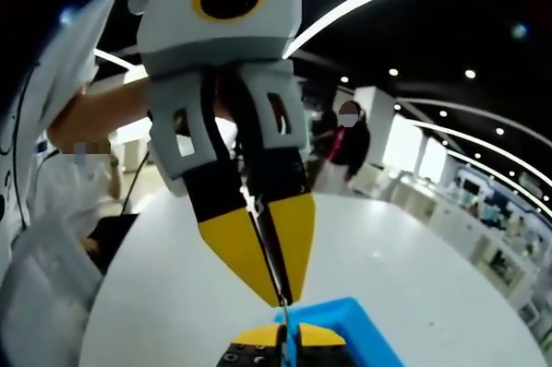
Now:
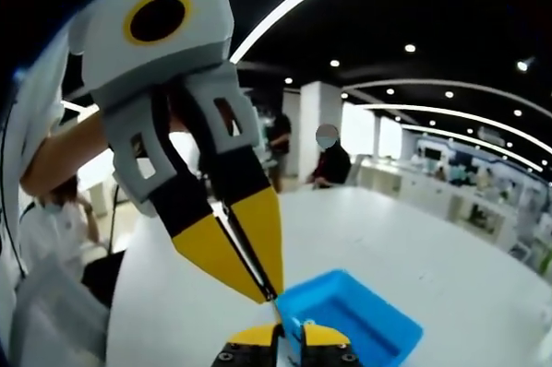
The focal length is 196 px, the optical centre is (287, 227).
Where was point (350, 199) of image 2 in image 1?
[381, 215]
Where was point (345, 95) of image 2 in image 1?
[398, 107]
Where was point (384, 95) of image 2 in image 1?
[436, 116]
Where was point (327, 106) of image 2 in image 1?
[378, 114]
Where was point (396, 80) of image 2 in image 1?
[450, 104]
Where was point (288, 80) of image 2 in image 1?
[344, 79]
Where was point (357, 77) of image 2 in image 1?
[413, 92]
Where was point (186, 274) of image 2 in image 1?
[193, 257]
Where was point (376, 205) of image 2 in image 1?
[404, 227]
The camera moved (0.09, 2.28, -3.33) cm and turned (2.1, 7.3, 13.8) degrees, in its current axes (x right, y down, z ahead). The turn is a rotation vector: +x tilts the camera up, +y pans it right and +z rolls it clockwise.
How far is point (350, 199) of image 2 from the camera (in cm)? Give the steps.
Same point in image 1: (381, 215)
Lens distortion: too large to triangulate
Depth: about 87.9 cm
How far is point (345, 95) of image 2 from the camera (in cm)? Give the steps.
Same point in image 1: (398, 107)
Lens distortion: too large to triangulate
Depth: about 326.7 cm
